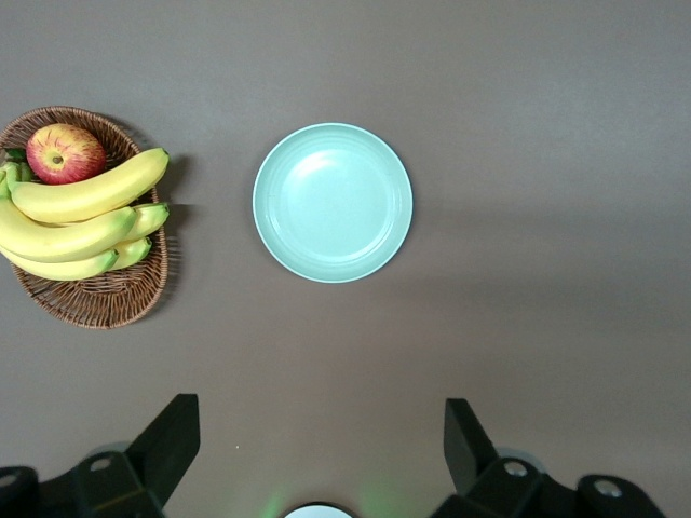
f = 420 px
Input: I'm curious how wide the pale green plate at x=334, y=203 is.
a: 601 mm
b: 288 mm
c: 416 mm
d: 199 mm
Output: d
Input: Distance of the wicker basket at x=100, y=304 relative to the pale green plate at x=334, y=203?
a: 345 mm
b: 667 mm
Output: a
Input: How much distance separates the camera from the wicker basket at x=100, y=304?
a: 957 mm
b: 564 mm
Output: b
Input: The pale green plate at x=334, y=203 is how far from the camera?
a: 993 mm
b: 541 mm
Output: b
